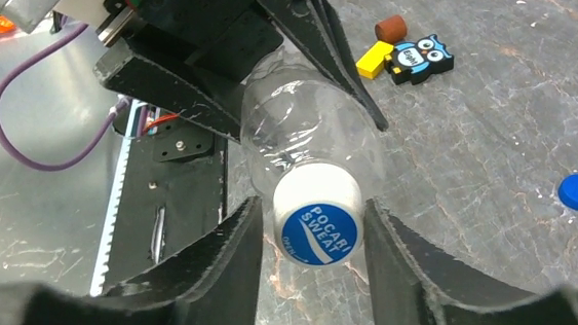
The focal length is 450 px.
Which is farther from the gripper's fingertips, the owl sticker or the bottle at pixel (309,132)?
=> The owl sticker.
Would a person carrying the white cap at pixel (318,206) over to the owl sticker have to move it toward the right or the left side of the photo?
=> Right.
Toward the white cap at pixel (318,206), does the owl sticker need to move up or down in the image?
=> Down.
i need to know: does the owl sticker go farther from the camera or closer to the camera when it's moved to the white cap at pixel (318,206)?
=> Closer.
